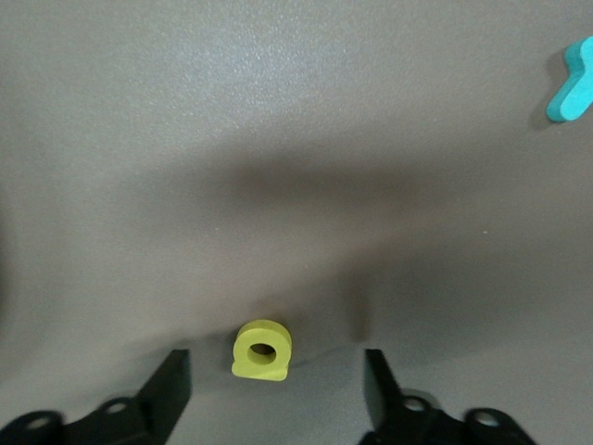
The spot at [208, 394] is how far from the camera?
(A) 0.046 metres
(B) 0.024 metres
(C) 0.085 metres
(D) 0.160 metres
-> D
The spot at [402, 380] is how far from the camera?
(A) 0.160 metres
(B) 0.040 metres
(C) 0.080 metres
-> A
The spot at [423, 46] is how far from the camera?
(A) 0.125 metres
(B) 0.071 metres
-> A
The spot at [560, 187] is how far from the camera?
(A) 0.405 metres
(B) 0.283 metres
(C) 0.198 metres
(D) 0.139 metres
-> D
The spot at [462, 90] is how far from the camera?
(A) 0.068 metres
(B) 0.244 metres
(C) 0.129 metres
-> C
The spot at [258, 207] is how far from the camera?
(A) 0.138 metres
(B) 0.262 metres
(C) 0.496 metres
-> A
